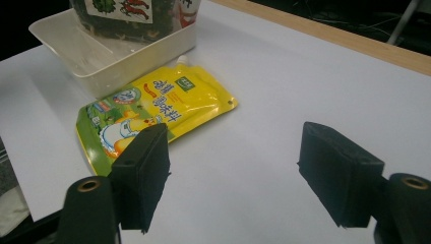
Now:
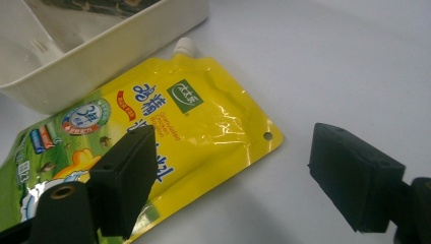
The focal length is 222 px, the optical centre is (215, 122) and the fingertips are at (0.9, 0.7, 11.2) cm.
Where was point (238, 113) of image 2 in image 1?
[214, 91]
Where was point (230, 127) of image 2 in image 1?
[210, 97]
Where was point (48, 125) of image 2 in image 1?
[103, 101]
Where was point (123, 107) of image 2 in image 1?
[148, 91]
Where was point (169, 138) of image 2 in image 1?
[178, 102]
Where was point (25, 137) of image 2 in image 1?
[90, 107]
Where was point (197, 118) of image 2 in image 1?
[192, 93]
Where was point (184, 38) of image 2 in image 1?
[182, 55]
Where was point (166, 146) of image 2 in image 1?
[176, 106]
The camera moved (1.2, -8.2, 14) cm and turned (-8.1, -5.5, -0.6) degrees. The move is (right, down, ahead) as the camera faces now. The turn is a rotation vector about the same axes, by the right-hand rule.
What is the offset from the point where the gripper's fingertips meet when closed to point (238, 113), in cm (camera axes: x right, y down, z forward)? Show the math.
Match in image 1: (214, 91)
Lens distortion: small
Corrected for the turn = (214, 91) rotated by (8.1, 5.5, 0.6) degrees = (236, 58)
Shift in y = 58 - 113 = -55 px
Pixels from centre = 58 - 122 = -64 px
Depth = (focal length · move down - pixels from centre · move ahead) / shift = (222 · (-8.2) - (-64) · 14) / (-55) = (-1820.4 - (-896)) / (-55) = -924.4 / (-55) = 16.8 cm
Right of the camera = (x - centre x) · depth / focal length = (238 - 215) · 16.8 / 222 = 1.7 cm
Down from the camera = (y - centre y) · depth / focal length = (113 - 122) · 16.8 / 222 = -0.7 cm
Offset = (right, down, depth) - fingertips = (1.7, -0.7, 16.8) - (0.9, 0.7, 11.2) = (0.8, -1.4, 5.6) cm
Between the fingers? no
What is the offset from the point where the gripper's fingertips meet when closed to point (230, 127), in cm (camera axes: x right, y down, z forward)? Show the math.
Match in image 1: (210, 97)
Lens distortion: small
Corrected for the turn = (210, 97) rotated by (8.1, 5.5, 0.6) degrees = (232, 64)
Shift in y = 64 - 127 = -63 px
Pixels from centre = 64 - 122 = -58 px
Depth = (focal length · move down - pixels from centre · move ahead) / shift = (222 · (-8.2) - (-58) · 14) / (-63) = (-1820.4 - (-812)) / (-63) = -1008.4 / (-63) = 16.0 cm
Right of the camera = (x - centre x) · depth / focal length = (230 - 215) · 16.0 / 222 = 1.1 cm
Down from the camera = (y - centre y) · depth / focal length = (127 - 122) · 16.0 / 222 = 0.4 cm
Offset = (right, down, depth) - fingertips = (1.1, 0.4, 16.0) - (0.9, 0.7, 11.2) = (0.2, -0.3, 4.8) cm
Between the fingers? no
